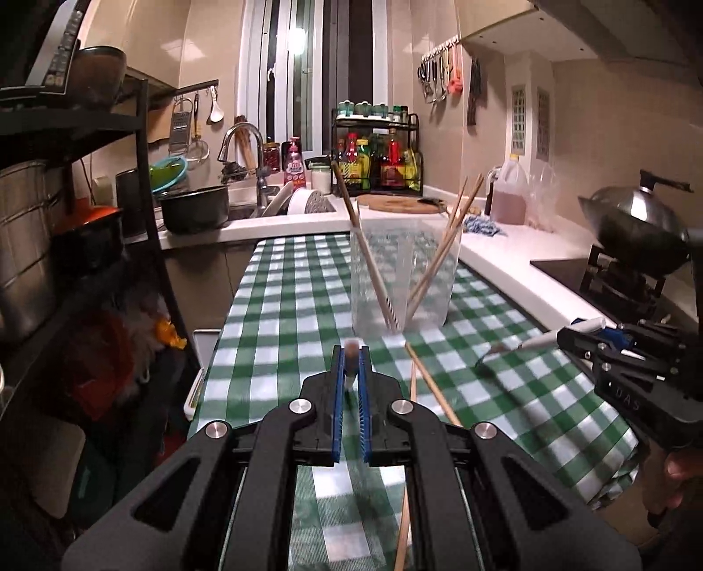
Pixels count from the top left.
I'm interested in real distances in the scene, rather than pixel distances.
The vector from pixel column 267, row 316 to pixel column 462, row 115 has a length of 37.0 in.
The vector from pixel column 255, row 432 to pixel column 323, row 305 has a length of 14.7 in.
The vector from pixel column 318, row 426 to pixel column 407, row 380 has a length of 9.5 in.
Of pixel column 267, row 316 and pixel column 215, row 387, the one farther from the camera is pixel column 267, row 316.
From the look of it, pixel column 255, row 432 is 2.6 in from the camera.
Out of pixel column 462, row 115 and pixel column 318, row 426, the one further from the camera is pixel column 462, row 115.
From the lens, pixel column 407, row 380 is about 11.5 in away.
